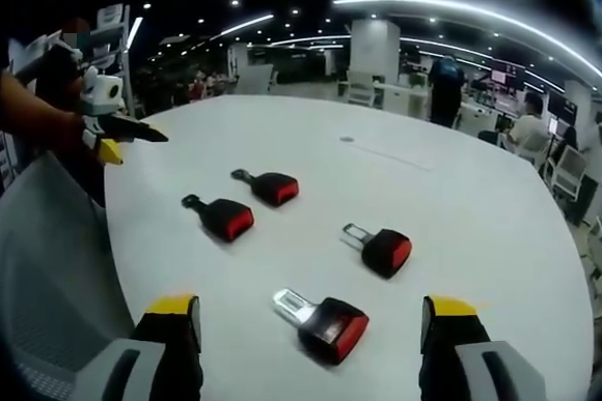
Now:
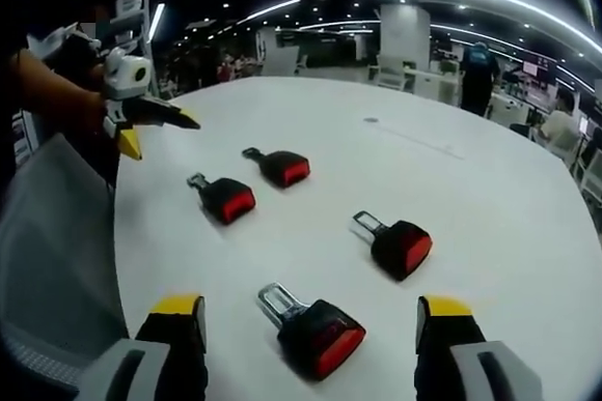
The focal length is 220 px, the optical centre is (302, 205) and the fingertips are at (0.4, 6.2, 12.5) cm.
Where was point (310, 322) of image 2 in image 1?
[323, 317]
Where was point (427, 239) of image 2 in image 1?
[407, 243]
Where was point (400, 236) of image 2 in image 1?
[385, 243]
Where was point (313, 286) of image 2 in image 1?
[317, 288]
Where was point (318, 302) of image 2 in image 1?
[326, 299]
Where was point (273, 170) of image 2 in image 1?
[265, 190]
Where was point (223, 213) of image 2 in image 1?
[227, 232]
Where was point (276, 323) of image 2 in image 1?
[291, 321]
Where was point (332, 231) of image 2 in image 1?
[325, 242]
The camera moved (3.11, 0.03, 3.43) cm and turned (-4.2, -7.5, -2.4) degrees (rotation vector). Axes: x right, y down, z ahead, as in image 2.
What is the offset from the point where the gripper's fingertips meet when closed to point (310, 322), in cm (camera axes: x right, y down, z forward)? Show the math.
Same point in image 1: (323, 317)
Lens distortion: significant, but it mostly cancels in the depth
With the camera's turn undone = (323, 317) rotated by (4.2, 7.5, 2.4) degrees = (347, 301)
Shift in x = 347 - 310 = 37 px
Pixels from centre = 347 - 302 = 45 px
Depth = (focal length * move right - pixels from centre * move ahead) / shift = (220 * 3.11 - 45 * 3.43) / 37 = (684.2 - 154.35) / 37 = 529.85 / 37 = 14.3 cm
Right of the camera ~ 0.6 cm
Down from the camera ~ 8.5 cm
From the fingertips = (right, down, depth) - fingertips = (0.6, 8.5, 14.3) - (0.4, 6.2, 12.5) = (0.2, 2.3, 1.8) cm
Between the fingers? no
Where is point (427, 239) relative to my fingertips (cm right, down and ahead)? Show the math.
Same point in image 1: (407, 243)
Lens distortion: too large to triangulate
Depth ~ 18.7 cm
Right of the camera ~ 12.1 cm
Down from the camera ~ 3.3 cm
From the fingertips = (right, down, depth) - fingertips = (12.1, 3.3, 18.7) - (0.4, 6.2, 12.5) = (11.7, -2.9, 6.2) cm
Between the fingers? no
